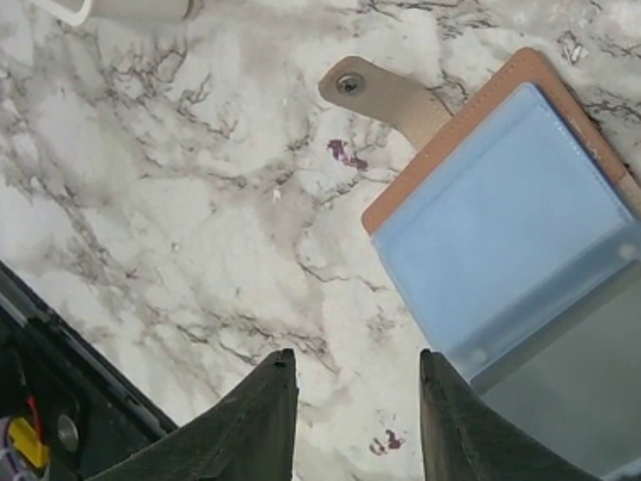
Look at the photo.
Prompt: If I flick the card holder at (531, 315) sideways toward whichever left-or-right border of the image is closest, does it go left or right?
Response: right

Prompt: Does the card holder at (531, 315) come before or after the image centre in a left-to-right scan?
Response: after

